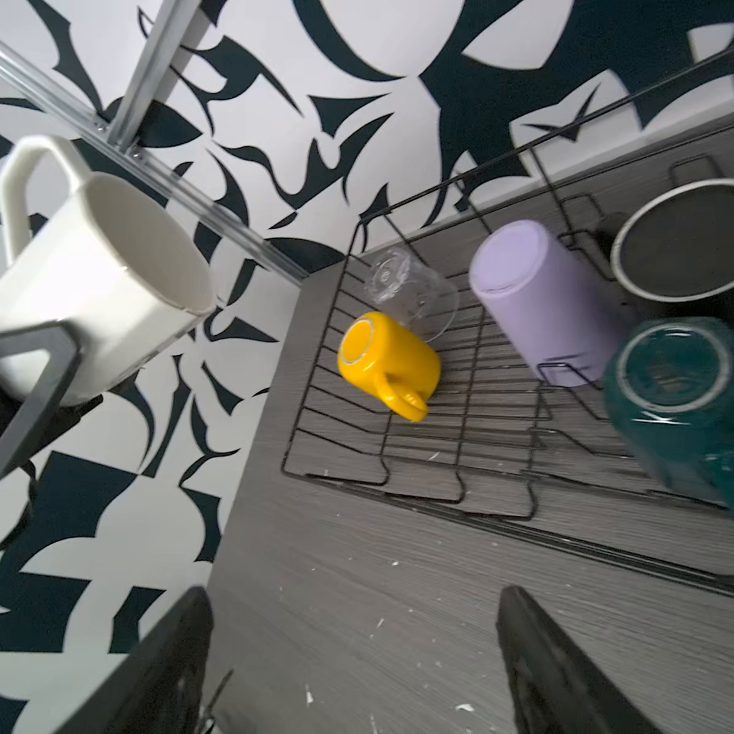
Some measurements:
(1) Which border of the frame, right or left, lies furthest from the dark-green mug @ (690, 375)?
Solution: left
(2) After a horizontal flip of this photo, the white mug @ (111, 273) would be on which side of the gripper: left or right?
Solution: right
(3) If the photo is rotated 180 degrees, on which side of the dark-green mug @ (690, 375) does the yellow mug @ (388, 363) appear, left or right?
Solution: right
